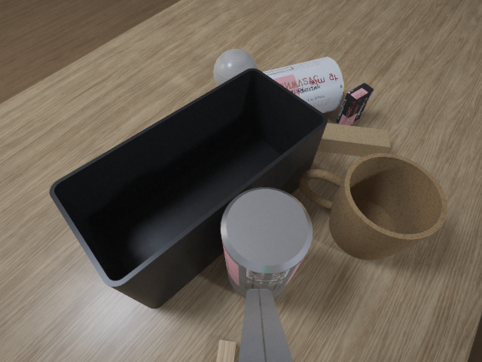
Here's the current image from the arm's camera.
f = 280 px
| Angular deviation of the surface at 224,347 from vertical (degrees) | 90 deg |
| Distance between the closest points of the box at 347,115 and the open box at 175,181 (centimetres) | 10.0 cm |
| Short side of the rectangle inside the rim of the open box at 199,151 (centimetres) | 10.6 cm |
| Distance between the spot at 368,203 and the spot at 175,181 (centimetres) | 23.7 cm |
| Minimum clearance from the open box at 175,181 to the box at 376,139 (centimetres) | 4.0 cm |
